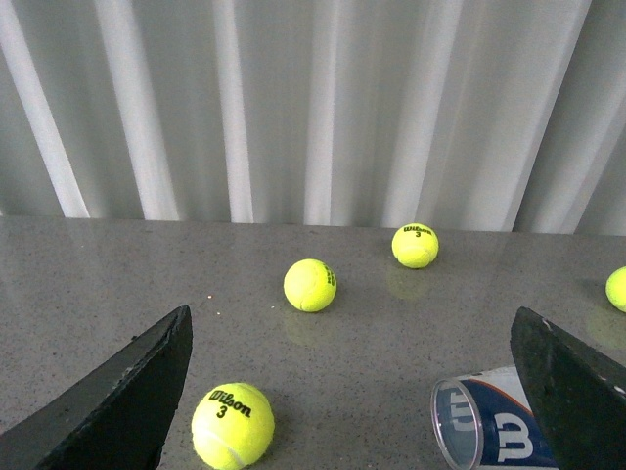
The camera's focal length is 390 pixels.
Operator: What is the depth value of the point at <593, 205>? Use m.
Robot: Around 0.712 m.
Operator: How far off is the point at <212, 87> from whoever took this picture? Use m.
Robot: Around 0.598 m.
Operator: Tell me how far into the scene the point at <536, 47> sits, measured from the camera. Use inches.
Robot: Around 22.0 in.
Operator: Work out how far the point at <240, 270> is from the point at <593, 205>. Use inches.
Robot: Around 25.5 in.
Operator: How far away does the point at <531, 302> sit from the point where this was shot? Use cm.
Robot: Around 55.1 cm.
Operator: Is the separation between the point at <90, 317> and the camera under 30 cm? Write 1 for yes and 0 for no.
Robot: 0
